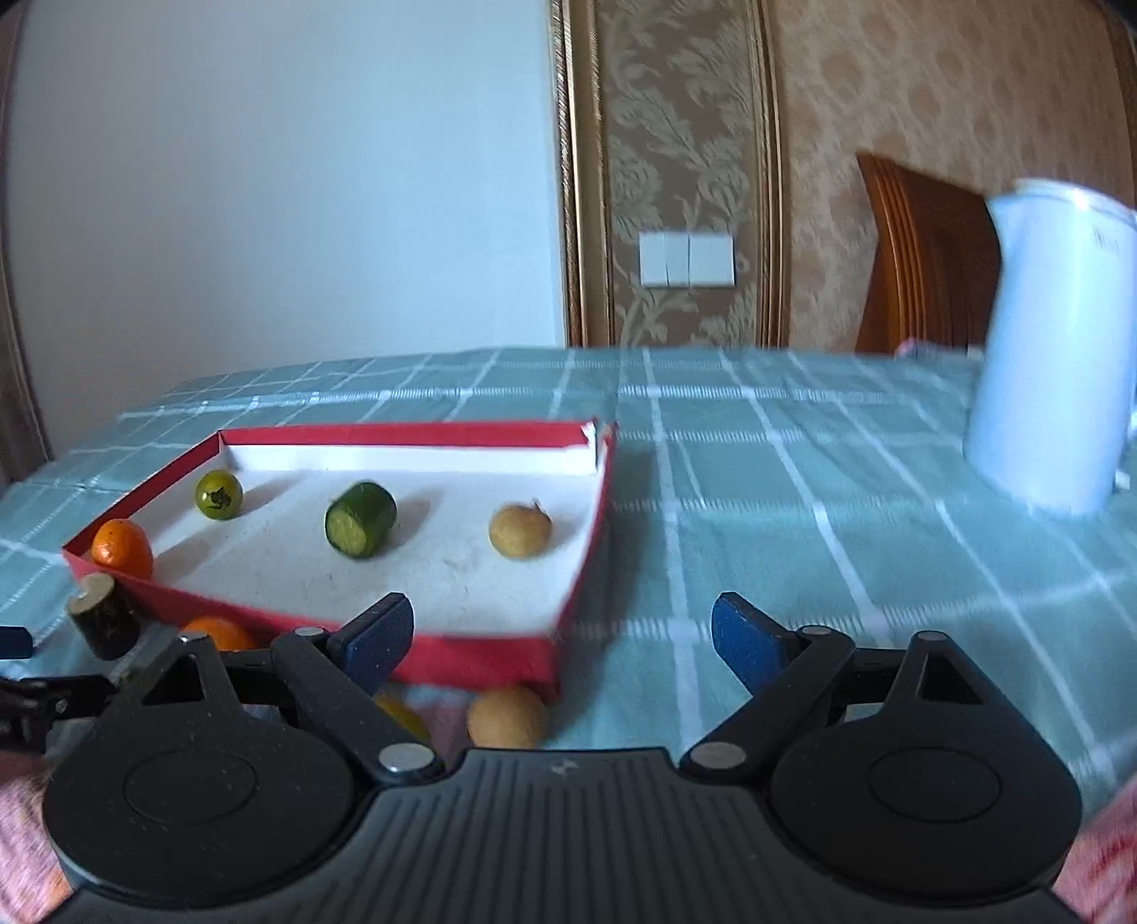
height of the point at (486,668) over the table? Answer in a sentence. The point at (486,668) is 0.8 inches above the table.
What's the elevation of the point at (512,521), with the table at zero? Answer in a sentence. The point at (512,521) is 0.9 inches above the table.
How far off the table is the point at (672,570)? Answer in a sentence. Measured up from the table, the point at (672,570) is at 0.0 inches.
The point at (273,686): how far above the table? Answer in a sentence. Relative to the table, the height of the point at (273,686) is 3.6 inches.
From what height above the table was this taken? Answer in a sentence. The lens's height over the table is 6.2 inches.
